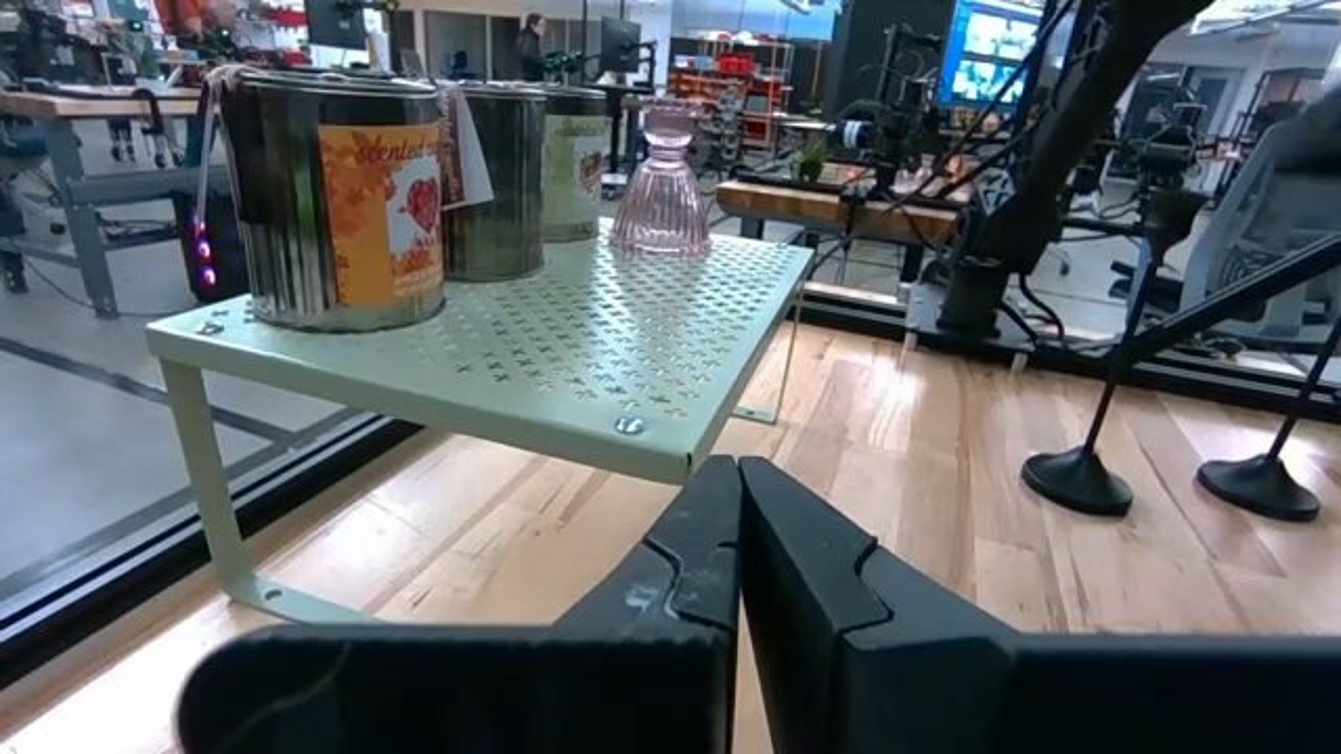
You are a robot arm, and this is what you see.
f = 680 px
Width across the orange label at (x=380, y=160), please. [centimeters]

4.3 centimeters.

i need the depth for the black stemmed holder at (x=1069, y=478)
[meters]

0.466 meters.

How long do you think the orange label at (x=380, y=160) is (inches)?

2.6 inches.

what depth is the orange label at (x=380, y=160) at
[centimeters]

24.7 centimeters.

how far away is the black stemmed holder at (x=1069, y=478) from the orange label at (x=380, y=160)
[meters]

0.464 meters.

